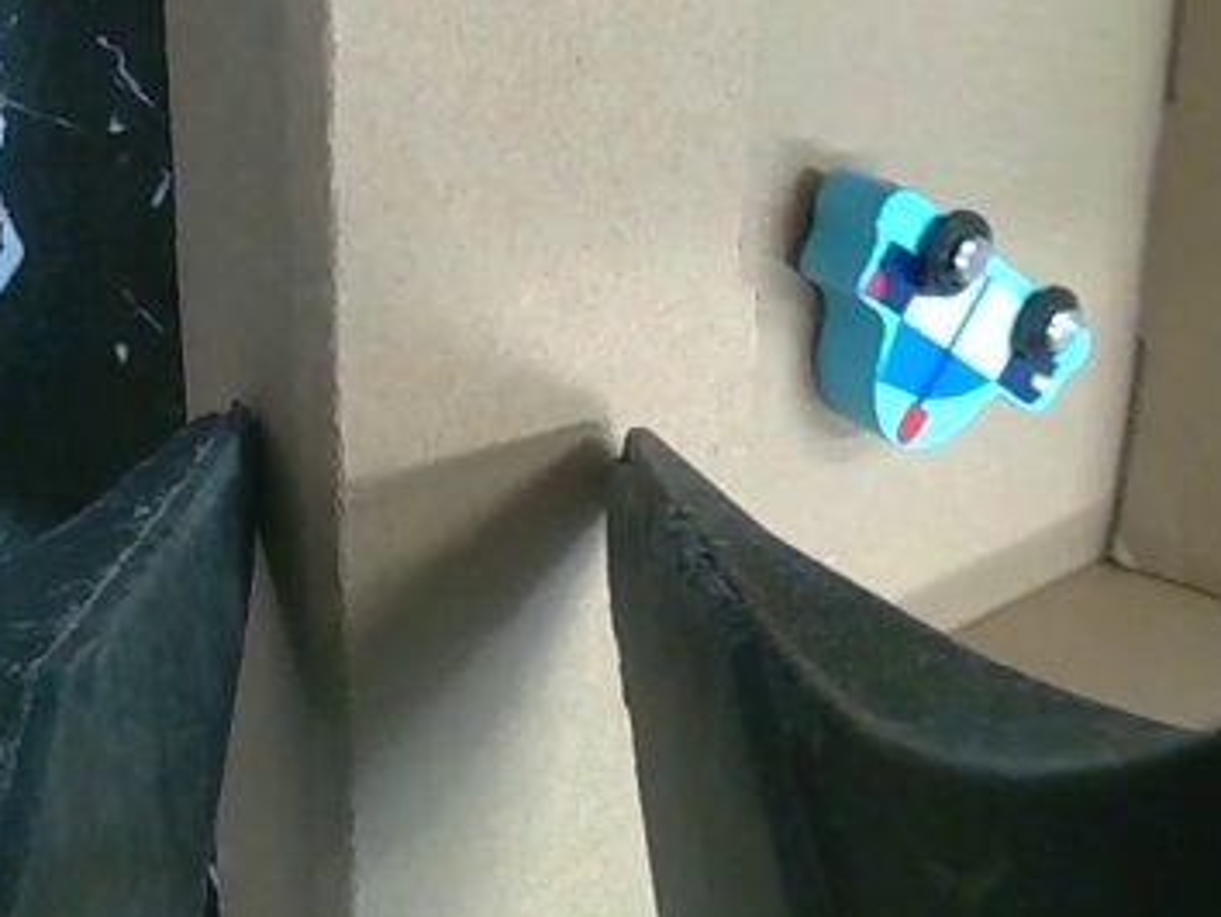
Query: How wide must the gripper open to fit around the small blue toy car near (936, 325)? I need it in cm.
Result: It measures about 4.6 cm.
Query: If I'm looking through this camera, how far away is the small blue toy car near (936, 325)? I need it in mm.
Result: Close to 248 mm.
